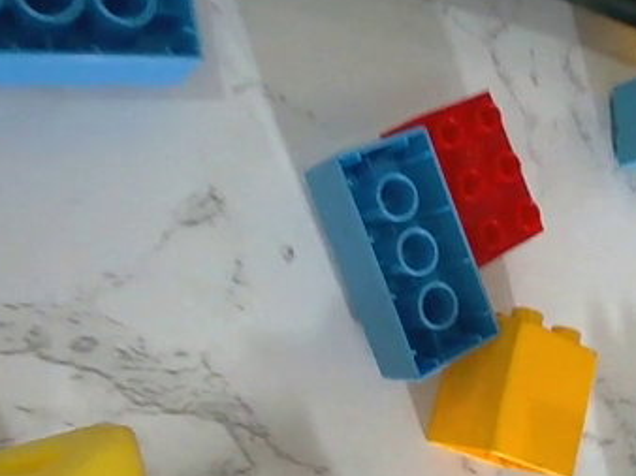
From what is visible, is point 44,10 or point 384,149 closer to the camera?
point 44,10

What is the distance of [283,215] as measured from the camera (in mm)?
209

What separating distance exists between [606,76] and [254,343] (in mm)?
174

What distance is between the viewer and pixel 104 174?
0.19 m

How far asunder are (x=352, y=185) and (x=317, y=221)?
0.02 meters

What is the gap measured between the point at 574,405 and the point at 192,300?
4.37 inches

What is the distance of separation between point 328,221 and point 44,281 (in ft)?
0.24

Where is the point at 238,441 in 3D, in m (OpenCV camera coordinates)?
(-0.020, 0.053, 0.195)

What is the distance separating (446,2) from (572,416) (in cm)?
14.0

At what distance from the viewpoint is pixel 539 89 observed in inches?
10.16

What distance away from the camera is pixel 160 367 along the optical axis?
19.0cm

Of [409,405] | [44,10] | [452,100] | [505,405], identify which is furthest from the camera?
[452,100]

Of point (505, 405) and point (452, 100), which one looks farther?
point (452, 100)

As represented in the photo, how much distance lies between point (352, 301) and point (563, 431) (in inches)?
2.78

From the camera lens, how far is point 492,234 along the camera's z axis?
213 millimetres

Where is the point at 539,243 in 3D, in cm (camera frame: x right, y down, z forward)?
(7.7, 0.2, 24.8)

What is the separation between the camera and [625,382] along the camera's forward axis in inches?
10.13

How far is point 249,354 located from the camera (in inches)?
7.87

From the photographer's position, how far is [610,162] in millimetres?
269

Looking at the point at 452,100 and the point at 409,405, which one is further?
the point at 452,100

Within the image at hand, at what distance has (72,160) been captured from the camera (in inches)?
7.40

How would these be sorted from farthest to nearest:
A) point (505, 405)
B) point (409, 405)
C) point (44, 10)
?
1. point (409, 405)
2. point (505, 405)
3. point (44, 10)

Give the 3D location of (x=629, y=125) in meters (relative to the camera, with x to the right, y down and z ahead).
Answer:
(0.115, -0.042, 0.261)
